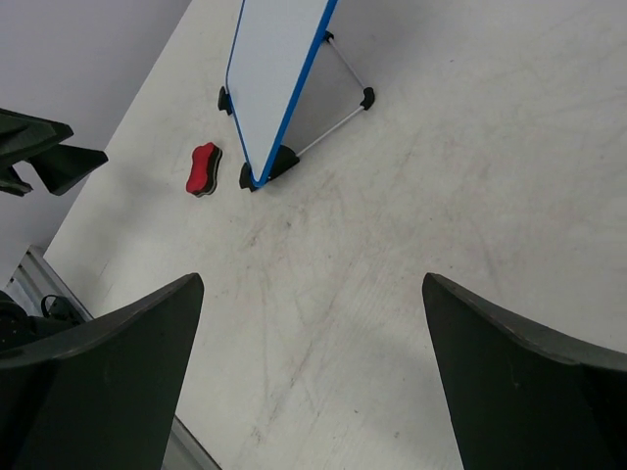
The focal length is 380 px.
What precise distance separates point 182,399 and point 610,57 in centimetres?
51.5

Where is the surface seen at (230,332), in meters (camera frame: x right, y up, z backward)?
(-0.090, -0.099, -0.411)

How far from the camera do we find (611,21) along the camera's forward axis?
1.056 ft

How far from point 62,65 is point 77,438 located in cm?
81.0

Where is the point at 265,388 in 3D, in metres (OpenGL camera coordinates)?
(-0.047, -0.142, -0.366)

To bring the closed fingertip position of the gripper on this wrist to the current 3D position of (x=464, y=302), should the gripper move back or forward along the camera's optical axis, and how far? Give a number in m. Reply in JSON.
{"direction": "back", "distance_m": 0.037}

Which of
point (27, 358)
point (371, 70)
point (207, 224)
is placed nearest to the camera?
point (27, 358)

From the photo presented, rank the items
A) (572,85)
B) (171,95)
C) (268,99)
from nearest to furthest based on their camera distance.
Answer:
1. (572,85)
2. (268,99)
3. (171,95)

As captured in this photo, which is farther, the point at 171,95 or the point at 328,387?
the point at 171,95

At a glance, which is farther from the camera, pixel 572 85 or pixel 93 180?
pixel 93 180

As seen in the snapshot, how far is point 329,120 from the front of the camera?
1.462 ft

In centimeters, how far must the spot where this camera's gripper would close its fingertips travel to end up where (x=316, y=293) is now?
22.7

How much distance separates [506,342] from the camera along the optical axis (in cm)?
8.6

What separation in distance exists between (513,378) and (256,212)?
0.394m

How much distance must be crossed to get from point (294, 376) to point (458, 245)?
189 mm

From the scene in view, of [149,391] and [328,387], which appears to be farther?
[328,387]

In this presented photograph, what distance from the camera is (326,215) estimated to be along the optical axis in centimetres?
40.1

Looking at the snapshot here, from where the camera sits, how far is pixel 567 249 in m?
0.279

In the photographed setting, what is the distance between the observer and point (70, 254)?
651 millimetres

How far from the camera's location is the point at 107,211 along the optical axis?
63.6cm

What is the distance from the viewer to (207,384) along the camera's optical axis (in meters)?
0.403

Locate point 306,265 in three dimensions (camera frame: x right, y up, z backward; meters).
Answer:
(-0.009, -0.026, -0.392)

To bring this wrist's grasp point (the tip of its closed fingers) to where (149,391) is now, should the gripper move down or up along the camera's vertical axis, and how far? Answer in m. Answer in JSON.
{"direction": "down", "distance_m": 0.024}

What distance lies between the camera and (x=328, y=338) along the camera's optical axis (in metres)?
0.351

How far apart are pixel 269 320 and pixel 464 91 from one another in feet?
0.977

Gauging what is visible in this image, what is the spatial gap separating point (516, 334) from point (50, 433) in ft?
0.317

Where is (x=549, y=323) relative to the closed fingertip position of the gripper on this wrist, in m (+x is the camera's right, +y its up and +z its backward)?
(0.168, -0.042, -0.120)
